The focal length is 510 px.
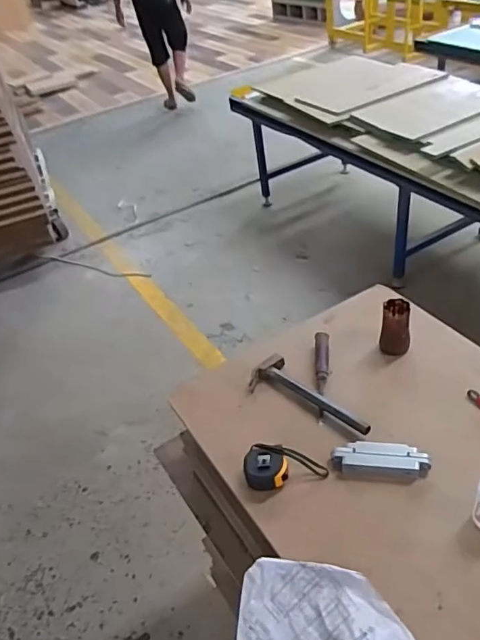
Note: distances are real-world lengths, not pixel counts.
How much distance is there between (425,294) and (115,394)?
155.5cm

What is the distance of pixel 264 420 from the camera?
3.187ft

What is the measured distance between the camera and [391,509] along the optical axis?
31.57 inches

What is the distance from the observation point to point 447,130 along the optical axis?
2.13m

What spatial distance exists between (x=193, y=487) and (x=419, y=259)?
1.86 metres

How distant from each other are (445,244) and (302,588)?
223.8 centimetres

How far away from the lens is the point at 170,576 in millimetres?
1598

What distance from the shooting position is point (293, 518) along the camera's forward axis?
0.83 meters

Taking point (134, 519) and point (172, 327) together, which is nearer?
point (134, 519)

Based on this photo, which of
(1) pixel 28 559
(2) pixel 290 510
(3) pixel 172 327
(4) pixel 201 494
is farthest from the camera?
(3) pixel 172 327

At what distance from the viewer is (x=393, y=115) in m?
2.38

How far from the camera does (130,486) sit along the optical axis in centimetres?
194.9

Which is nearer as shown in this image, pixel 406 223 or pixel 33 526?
pixel 33 526

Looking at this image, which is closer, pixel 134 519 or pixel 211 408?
pixel 211 408

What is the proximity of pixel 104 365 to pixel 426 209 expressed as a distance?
166.2cm

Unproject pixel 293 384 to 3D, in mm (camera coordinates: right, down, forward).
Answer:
(113, 139, 1047)

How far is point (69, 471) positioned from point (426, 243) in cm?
189.7

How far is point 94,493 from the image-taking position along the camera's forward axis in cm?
195.9

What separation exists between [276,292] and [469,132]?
1142mm

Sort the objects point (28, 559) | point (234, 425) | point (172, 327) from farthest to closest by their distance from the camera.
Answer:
point (172, 327)
point (28, 559)
point (234, 425)

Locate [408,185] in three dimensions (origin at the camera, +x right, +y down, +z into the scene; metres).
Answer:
(0.716, -0.555, 2.174)

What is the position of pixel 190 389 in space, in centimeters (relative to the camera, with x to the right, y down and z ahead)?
(-10.5, 15.8, 112.4)

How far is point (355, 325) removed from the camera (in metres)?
1.17
